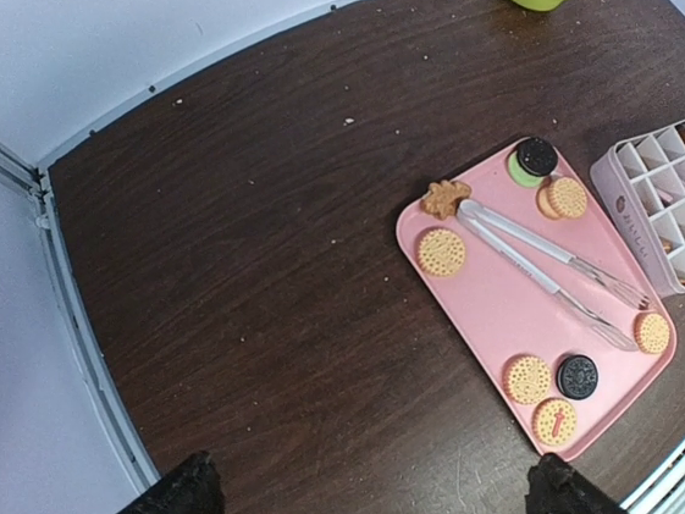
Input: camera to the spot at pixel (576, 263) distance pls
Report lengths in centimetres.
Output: 38.3 cm
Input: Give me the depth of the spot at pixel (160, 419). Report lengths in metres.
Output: 0.363 m
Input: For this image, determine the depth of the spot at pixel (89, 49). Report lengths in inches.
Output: 14.9 in
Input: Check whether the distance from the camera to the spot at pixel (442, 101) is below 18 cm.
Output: no
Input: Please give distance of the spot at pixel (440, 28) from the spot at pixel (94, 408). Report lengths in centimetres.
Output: 63.0 cm
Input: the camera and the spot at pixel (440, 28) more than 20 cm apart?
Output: yes
